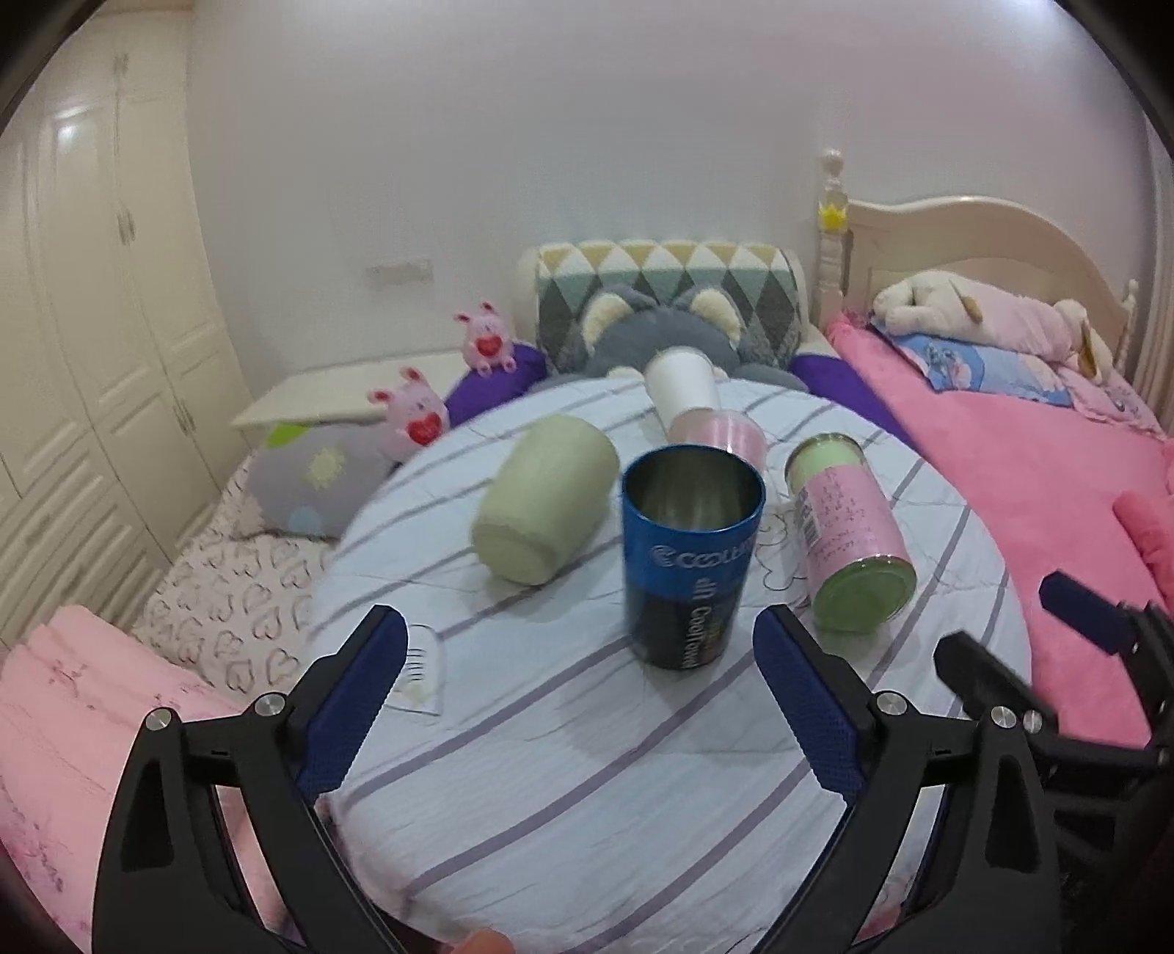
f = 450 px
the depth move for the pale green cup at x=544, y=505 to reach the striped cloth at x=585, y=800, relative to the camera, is closer
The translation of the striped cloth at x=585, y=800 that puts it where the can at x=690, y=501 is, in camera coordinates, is 2.1in right, 5.5in up and 1.9in forward.
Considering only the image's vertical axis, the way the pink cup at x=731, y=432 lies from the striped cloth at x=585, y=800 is up.
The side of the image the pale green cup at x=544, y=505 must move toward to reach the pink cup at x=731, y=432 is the right.
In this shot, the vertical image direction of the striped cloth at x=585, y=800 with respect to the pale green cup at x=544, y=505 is down.
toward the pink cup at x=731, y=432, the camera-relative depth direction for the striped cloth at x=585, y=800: farther
